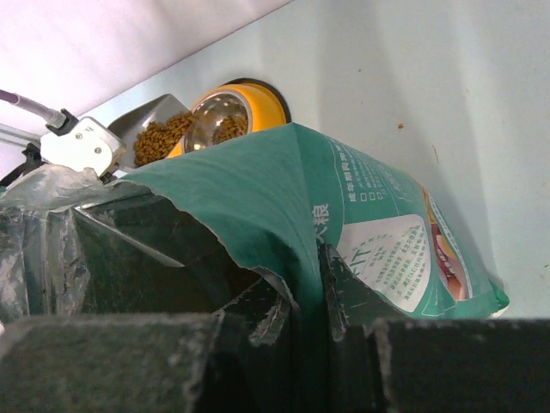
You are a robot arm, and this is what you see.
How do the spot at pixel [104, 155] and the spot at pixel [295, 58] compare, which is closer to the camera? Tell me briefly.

the spot at pixel [104, 155]

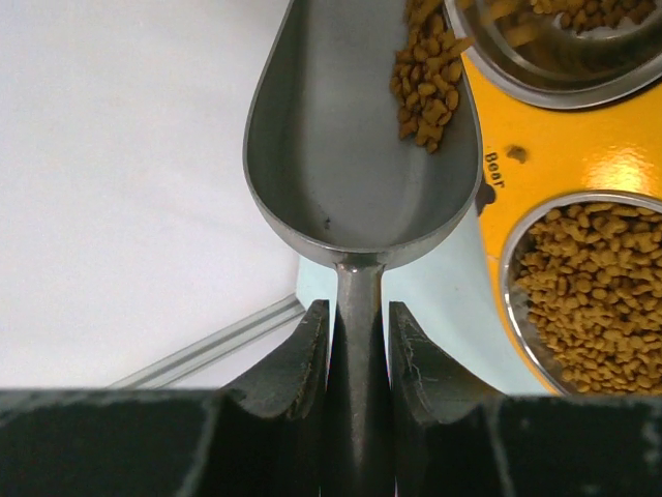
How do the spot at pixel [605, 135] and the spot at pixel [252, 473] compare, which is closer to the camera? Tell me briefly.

the spot at pixel [252, 473]

